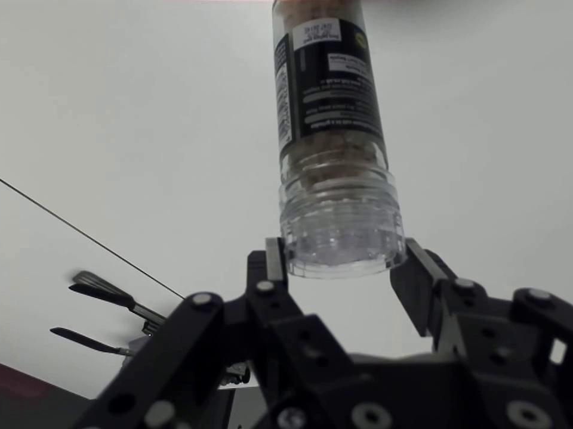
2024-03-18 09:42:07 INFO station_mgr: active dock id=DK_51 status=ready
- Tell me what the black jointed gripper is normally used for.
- It is normally used for grasping and holding objects.
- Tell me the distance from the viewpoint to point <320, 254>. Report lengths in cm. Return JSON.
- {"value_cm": 14.2}
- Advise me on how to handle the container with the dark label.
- Grip it gently but firmly around its sides, as it may be breakable.
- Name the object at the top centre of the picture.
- a clear jar or bottle with a black label
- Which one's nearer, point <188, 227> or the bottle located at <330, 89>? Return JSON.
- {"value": "bottle located at <330, 89>"}
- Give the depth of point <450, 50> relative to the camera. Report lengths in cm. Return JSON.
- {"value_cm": 23.8}
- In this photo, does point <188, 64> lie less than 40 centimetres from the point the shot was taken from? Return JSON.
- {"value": true}
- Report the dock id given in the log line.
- The dock id is DK_51.
